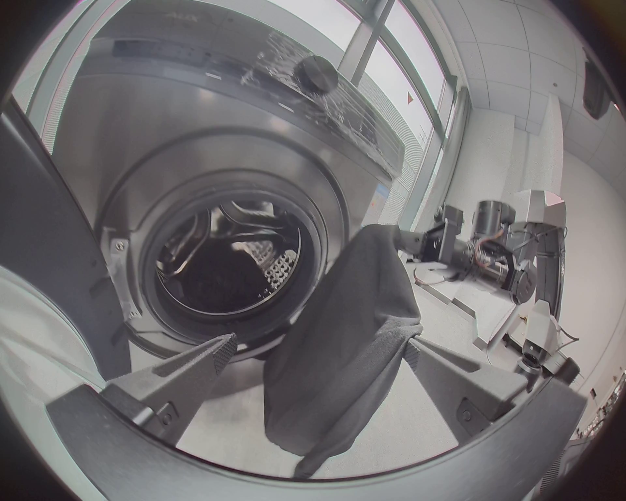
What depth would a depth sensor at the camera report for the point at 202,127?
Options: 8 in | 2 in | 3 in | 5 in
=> 5 in
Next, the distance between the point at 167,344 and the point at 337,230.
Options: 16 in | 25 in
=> 16 in
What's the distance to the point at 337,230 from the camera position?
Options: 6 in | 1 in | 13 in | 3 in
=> 13 in
